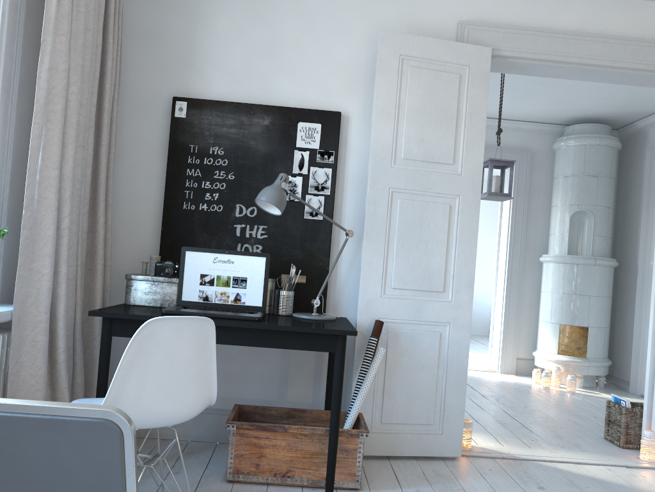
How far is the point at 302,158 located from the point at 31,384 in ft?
5.75

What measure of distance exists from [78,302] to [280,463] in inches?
48.1

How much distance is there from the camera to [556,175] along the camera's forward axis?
612cm

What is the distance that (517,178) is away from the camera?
20.8 feet

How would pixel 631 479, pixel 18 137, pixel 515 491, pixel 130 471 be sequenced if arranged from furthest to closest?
1. pixel 631 479
2. pixel 515 491
3. pixel 18 137
4. pixel 130 471

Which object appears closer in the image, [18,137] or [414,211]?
[18,137]

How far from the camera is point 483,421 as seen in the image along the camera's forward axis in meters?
4.13

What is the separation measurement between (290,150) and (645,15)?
2.26 meters

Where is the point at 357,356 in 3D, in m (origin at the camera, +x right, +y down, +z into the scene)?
(0.16, 0.54, 3.08)

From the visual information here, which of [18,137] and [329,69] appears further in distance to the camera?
[329,69]

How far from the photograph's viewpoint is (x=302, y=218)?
319cm

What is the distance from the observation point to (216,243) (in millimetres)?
3169

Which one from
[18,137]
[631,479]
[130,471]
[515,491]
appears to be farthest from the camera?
[631,479]

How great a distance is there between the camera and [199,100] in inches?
125

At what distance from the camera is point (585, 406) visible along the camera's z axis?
16.2ft

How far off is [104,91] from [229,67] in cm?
71

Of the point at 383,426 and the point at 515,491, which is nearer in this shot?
the point at 515,491

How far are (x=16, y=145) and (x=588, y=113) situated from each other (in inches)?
210

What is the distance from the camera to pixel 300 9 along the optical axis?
10.7 ft

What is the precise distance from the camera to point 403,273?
313cm

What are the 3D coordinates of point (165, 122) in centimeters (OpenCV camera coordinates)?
(-92, -76, 323)

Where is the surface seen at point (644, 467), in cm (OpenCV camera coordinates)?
(186, 124, 333)

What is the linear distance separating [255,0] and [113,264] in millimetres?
1710
